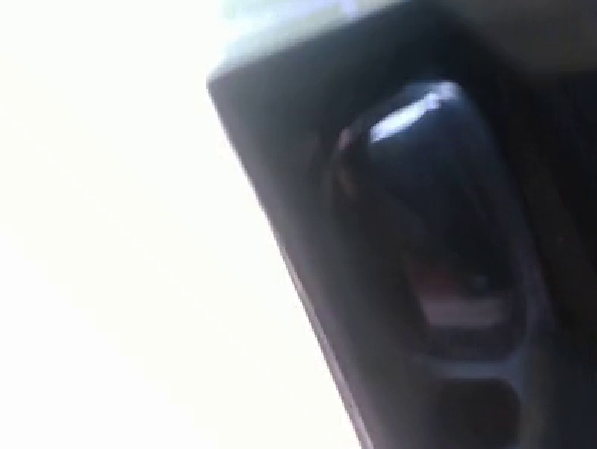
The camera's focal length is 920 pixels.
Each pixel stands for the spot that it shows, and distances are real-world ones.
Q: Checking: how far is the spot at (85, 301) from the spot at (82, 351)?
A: About 0.4 inches
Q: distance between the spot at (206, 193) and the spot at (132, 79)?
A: About 1.3 inches
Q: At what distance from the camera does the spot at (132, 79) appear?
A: About 8.6 inches
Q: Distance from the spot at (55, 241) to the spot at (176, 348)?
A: About 1.5 inches
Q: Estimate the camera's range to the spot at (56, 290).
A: About 8.4 inches
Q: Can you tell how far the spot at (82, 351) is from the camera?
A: About 8.3 inches
